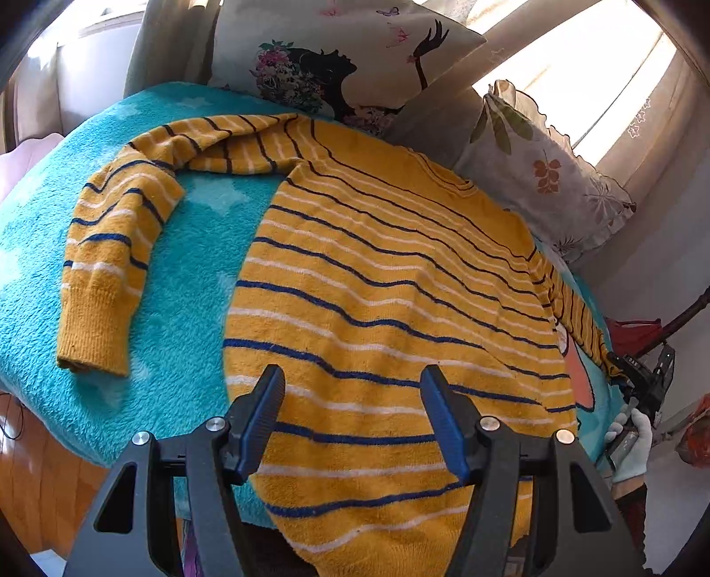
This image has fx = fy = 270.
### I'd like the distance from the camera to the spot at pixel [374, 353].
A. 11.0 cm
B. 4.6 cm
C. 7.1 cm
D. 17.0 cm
D

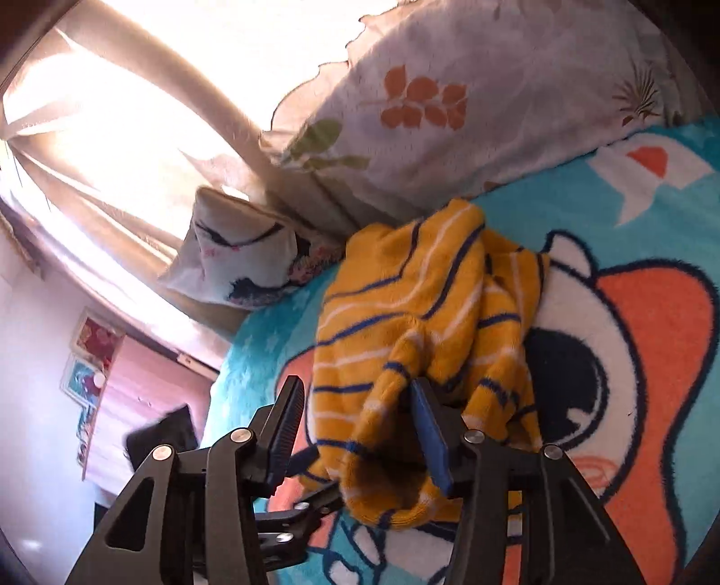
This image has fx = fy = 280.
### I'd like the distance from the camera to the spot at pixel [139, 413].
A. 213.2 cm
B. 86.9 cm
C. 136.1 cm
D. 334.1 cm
C

